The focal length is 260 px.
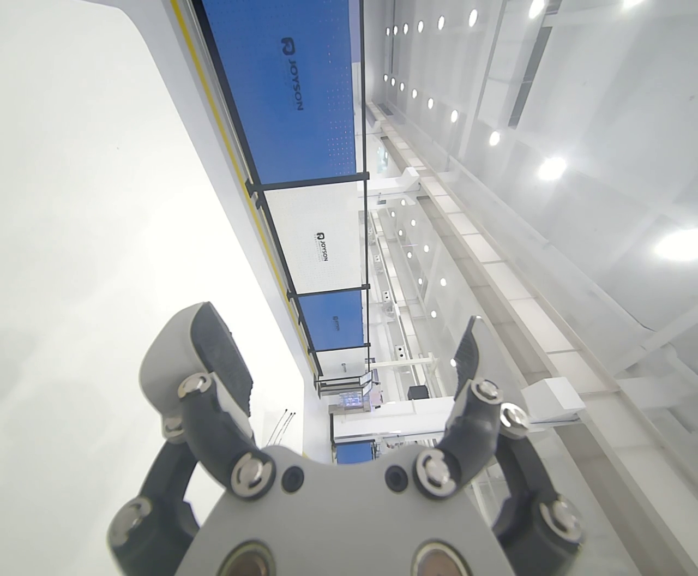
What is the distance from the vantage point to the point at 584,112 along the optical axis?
2256 mm

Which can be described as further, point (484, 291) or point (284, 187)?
point (484, 291)

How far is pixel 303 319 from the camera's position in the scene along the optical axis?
10.895ft

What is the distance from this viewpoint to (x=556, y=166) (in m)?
2.66

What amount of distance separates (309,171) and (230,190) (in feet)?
2.33

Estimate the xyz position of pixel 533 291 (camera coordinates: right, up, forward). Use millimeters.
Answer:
(2595, 175, 3366)

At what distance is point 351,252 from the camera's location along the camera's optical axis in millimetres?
2553

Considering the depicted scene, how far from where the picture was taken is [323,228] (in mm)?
2325

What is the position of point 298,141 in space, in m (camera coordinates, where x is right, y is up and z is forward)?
(-0.379, 1.339, 2.006)

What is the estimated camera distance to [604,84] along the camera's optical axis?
2.04 meters

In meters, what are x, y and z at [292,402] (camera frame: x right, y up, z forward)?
(-0.172, -0.323, 0.800)

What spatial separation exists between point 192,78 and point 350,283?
81.70 inches

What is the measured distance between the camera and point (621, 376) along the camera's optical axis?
8.264ft

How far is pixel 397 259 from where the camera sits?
21.061ft

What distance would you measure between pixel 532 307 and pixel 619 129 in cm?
204.3

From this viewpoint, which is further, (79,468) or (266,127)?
(266,127)

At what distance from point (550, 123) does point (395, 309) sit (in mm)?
4022

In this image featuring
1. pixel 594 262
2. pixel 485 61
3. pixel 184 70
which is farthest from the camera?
pixel 485 61

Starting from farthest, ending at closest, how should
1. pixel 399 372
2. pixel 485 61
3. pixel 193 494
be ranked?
pixel 399 372 > pixel 485 61 > pixel 193 494

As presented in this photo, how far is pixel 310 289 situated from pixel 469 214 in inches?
128.35

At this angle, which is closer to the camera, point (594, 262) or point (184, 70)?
point (184, 70)

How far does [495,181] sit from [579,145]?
124.2cm

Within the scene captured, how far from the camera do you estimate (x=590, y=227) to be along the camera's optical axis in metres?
2.48
